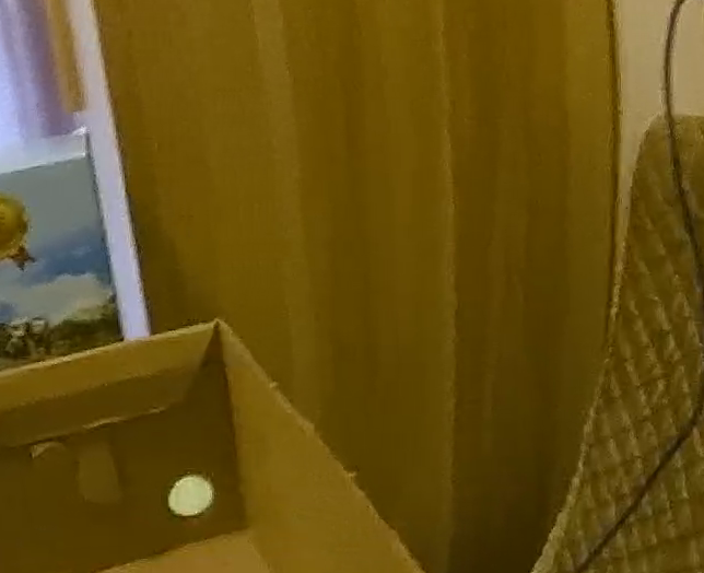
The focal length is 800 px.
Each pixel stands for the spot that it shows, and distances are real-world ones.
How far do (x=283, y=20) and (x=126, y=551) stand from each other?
46.3cm

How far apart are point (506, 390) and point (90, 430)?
581 millimetres

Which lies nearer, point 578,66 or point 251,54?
point 251,54

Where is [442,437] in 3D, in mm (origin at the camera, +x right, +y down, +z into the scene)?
(99, 159, 875)

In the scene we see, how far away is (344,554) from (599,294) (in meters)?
0.673

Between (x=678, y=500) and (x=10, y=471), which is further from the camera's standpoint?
(x=678, y=500)

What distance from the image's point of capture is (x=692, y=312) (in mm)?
674

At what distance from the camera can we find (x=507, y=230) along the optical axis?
824 mm

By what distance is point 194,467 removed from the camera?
425mm

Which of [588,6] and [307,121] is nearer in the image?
[307,121]

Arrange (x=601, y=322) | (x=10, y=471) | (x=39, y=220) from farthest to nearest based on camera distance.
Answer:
(x=601, y=322), (x=39, y=220), (x=10, y=471)

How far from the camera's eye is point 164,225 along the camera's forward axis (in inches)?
27.45

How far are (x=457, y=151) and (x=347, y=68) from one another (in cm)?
13.4

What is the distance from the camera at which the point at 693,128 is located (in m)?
0.664

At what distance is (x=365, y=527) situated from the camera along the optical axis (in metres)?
0.257

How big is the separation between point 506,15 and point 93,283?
47.1cm

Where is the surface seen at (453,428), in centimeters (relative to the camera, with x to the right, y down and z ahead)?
(11.0, 14.8, 87.7)

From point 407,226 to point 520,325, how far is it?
0.587ft

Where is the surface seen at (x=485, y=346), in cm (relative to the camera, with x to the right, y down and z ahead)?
(14.1, 5.8, 85.7)

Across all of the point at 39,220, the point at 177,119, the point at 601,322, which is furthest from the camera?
the point at 601,322

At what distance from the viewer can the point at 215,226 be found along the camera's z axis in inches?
28.06

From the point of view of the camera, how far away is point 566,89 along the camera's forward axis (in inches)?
31.60

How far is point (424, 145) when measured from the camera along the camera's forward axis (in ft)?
2.499
